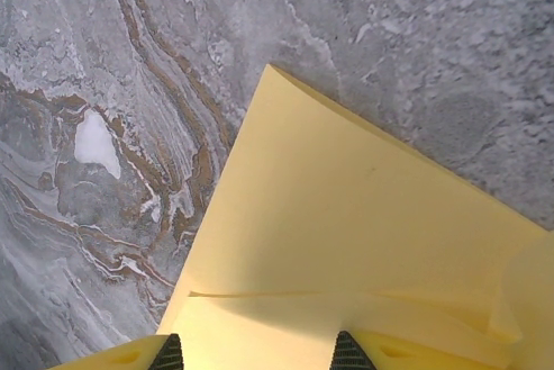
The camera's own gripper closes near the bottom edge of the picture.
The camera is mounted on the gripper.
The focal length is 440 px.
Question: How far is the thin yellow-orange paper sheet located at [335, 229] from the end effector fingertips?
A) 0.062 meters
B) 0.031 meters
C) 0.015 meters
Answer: B

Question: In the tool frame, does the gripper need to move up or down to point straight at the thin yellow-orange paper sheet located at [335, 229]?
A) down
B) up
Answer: B

